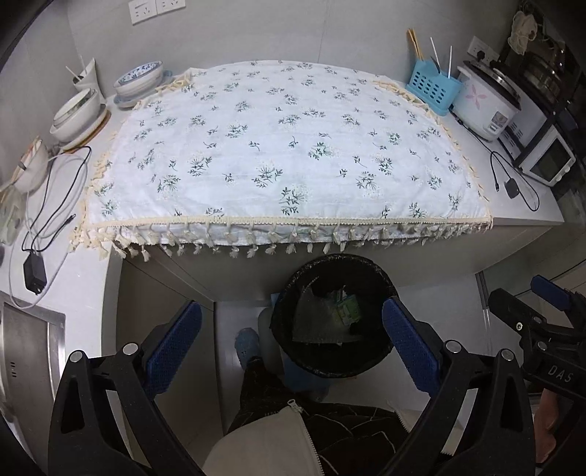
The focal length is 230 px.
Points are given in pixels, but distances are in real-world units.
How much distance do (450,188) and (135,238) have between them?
57.2cm

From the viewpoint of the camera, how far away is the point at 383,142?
1.287 feet

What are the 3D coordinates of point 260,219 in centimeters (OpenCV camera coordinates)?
(-4.0, -2.8, 30.0)

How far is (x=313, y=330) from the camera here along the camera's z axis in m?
0.56

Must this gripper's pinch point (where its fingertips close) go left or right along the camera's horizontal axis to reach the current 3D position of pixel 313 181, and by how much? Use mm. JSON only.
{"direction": "right", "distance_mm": 34}

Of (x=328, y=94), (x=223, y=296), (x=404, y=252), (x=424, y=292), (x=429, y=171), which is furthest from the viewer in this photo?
(x=424, y=292)

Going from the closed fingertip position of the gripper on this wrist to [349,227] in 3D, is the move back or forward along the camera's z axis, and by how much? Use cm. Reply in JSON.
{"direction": "forward", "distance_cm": 20.0}

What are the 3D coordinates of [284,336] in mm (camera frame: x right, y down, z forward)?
(-13, 201, 445)

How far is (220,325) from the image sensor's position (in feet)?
3.27

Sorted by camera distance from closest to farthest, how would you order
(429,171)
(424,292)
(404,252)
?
(429,171), (404,252), (424,292)

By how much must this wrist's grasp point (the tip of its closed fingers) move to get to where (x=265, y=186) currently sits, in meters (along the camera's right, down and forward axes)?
(-0.036, -0.115, 0.191)

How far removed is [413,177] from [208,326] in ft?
2.88

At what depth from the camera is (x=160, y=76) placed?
41.3 centimetres

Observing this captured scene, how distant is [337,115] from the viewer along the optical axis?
0.42 m

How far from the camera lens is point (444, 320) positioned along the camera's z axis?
3.520 ft

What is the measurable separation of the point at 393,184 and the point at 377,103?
0.28 m

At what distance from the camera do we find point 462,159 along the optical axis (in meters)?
0.41

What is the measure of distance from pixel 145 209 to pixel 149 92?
38.0 centimetres

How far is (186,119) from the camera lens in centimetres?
38.9

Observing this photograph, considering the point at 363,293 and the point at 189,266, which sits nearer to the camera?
the point at 189,266

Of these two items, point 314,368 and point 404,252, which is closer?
point 314,368

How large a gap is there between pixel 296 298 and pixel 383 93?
0.61 metres

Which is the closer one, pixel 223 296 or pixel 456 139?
pixel 456 139

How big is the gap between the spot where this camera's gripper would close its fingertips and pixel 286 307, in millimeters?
366

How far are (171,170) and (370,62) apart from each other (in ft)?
2.20

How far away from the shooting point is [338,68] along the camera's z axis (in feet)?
1.77

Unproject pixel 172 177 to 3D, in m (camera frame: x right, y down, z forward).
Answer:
(-0.191, -0.102, 0.319)
